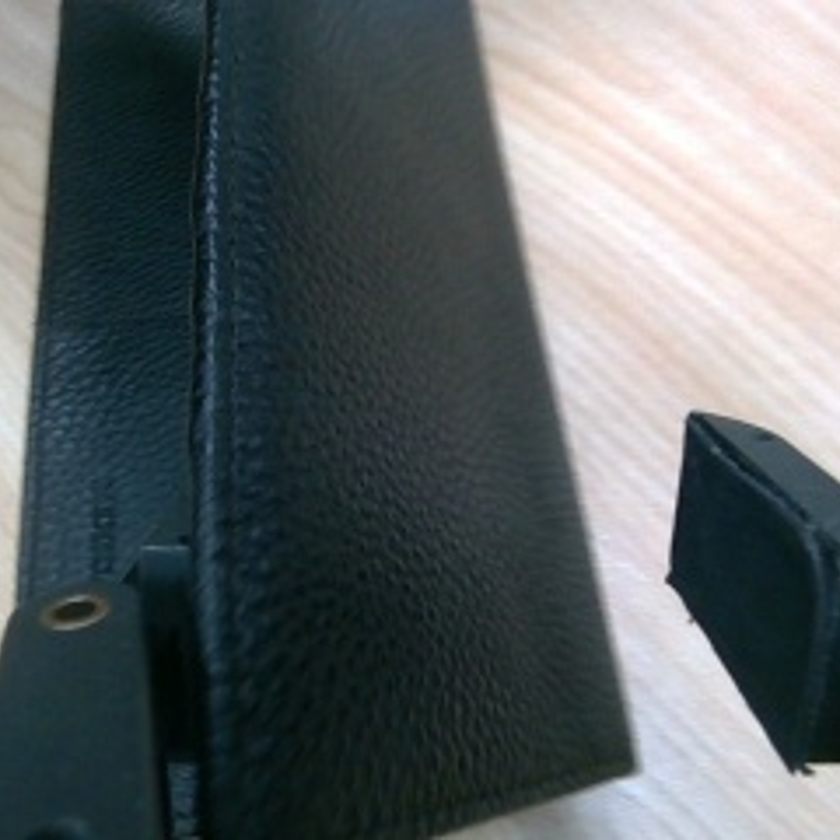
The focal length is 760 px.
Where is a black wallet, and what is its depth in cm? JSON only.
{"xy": [400, 659], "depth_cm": 8.4}
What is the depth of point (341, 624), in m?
0.080
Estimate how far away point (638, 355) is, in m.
0.169
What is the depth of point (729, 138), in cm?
19.9
